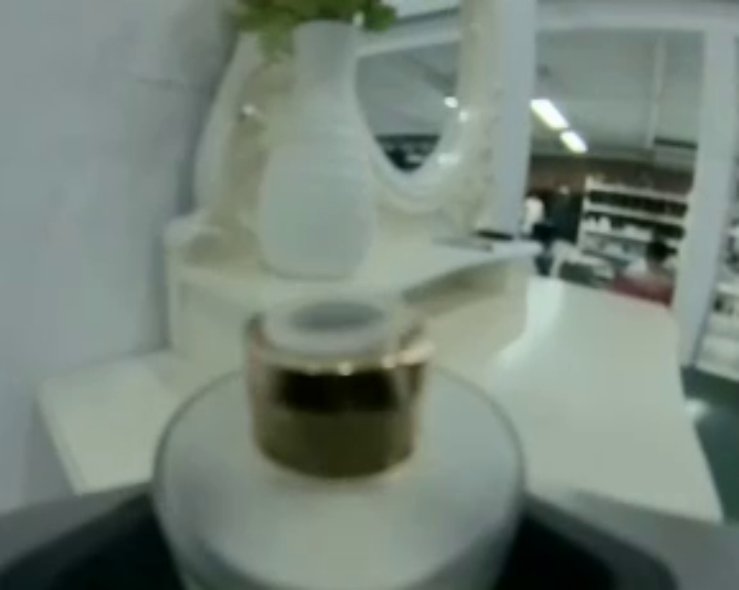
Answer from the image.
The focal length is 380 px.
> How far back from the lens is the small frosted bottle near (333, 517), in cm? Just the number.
6.5
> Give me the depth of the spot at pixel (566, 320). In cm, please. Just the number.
58.1
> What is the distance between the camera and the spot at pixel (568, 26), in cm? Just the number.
247.6
